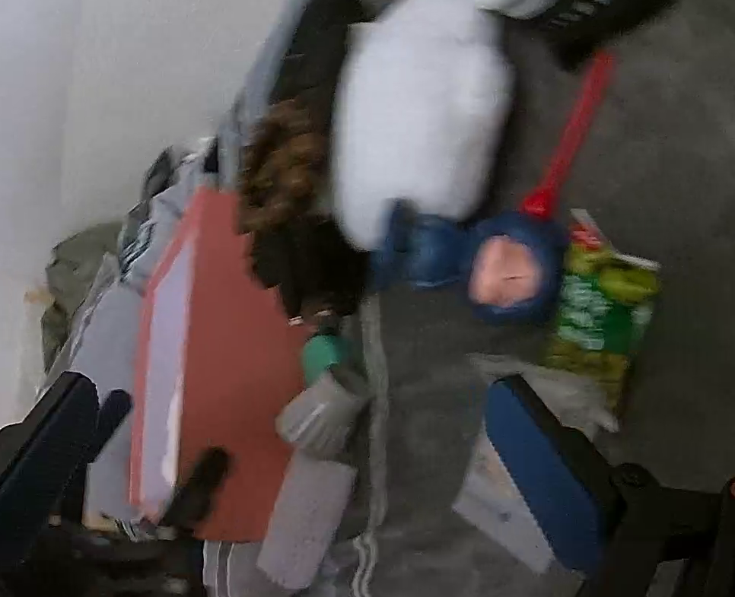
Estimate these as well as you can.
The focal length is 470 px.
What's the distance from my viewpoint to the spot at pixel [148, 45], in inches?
27.8 inches from the camera.
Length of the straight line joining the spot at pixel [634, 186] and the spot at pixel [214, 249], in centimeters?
The distance is about 37.9 centimeters.
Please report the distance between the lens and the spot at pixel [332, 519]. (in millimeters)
The spot at pixel [332, 519] sits about 352 millimeters away.
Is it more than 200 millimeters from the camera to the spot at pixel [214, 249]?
yep
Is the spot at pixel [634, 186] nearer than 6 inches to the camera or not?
nope
